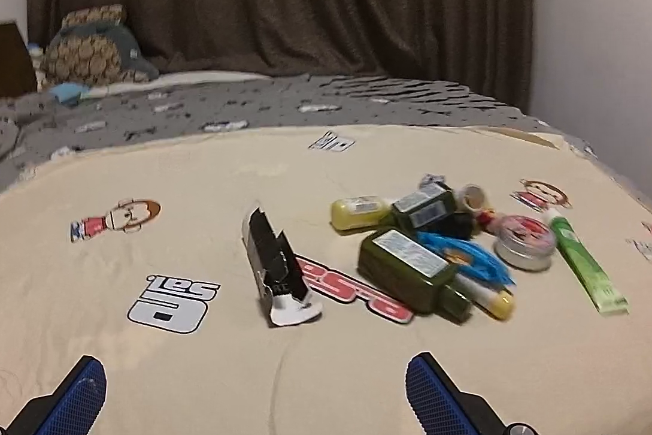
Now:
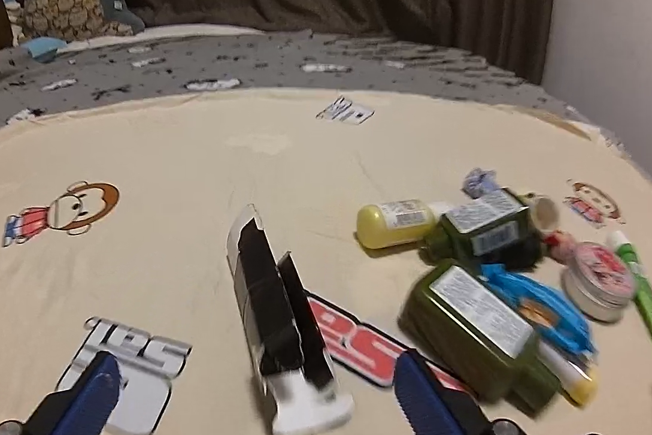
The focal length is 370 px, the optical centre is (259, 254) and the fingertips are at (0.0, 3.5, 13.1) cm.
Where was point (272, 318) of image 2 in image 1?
[269, 253]
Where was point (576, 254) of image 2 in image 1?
[502, 223]
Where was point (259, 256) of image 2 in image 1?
[262, 226]
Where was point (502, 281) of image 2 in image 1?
[432, 240]
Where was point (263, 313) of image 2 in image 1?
[264, 252]
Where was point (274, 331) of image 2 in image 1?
[270, 259]
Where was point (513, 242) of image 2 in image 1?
[443, 216]
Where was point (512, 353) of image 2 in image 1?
[430, 275]
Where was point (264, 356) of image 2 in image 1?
[265, 276]
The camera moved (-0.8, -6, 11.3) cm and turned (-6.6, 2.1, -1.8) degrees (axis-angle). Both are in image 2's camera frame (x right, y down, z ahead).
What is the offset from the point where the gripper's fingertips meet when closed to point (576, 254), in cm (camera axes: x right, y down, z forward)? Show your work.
Match in image 1: (502, 223)
Lens distortion: too large to triangulate
Depth by eye: about 20.3 cm
Right of the camera: about 24.0 cm
Down from the camera: about 0.0 cm
From the fingertips = (right, down, depth) - fingertips = (24.0, 0.0, 20.3) - (0.0, 3.5, 13.1) = (24.0, -3.5, 7.2) cm
Is that point where the fingertips would close? no
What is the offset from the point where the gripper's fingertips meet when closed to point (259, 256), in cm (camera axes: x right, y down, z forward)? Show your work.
Match in image 1: (262, 226)
Lens distortion: small
Corrected for the turn = (262, 226) rotated by (6.6, -2.1, 1.8) degrees = (250, 182)
Shift in y = 182 - 256 = -74 px
Pixels from centre = 182 - 254 = -72 px
Depth = (focal length * move down - pixels from centre * move ahead) / shift = (370 * (-6) - (-72) * 11.3) / (-74) = (-2220 - (-813.6)) / (-74) = -1406.4 / (-74) = 19.0 cm
Right of the camera = (x - centre x) * depth / focal length = (259 - 259) * 19.0 / 370 = 0.0 cm
Down from the camera = (y - centre y) * depth / focal length = (256 - 254) * 19.0 / 370 = 0.1 cm
From the fingertips = (right, down, depth) - fingertips = (0.0, 0.1, 19.0) - (0.0, 3.5, 13.1) = (0.0, -3.4, 5.9) cm
Is that point where the fingertips would close? no
